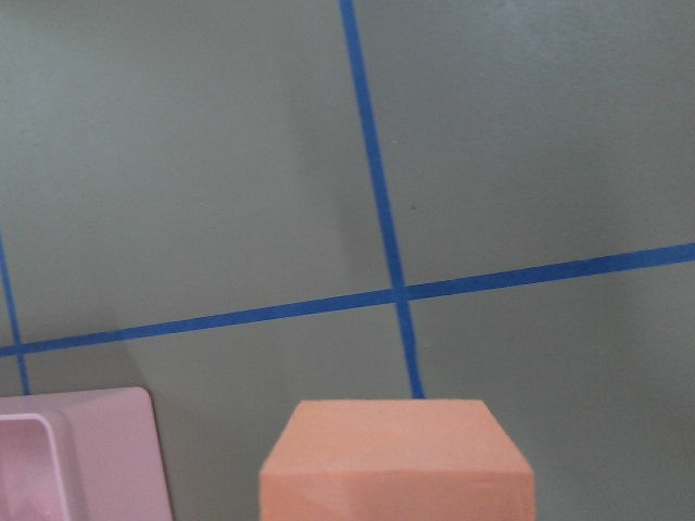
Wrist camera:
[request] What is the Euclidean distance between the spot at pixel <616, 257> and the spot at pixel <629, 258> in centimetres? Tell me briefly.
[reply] Looks like 0.7 centimeters.
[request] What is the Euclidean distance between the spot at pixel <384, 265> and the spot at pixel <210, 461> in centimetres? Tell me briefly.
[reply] Looks like 22.3 centimeters.
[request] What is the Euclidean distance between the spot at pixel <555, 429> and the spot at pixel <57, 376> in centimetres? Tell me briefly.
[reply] Looks like 43.5 centimeters.
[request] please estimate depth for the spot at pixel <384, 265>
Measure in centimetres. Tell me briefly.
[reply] 35.1 centimeters.
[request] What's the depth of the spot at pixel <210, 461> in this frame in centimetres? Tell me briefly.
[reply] Roughly 41.3 centimeters from the viewpoint.
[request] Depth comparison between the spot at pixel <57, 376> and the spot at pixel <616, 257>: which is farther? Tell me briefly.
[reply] Probably the spot at pixel <57, 376>.
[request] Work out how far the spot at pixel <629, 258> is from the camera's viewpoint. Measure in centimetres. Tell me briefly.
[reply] 29.7 centimeters, roughly.
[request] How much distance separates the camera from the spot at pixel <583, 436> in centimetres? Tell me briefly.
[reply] That's 31.1 centimeters.
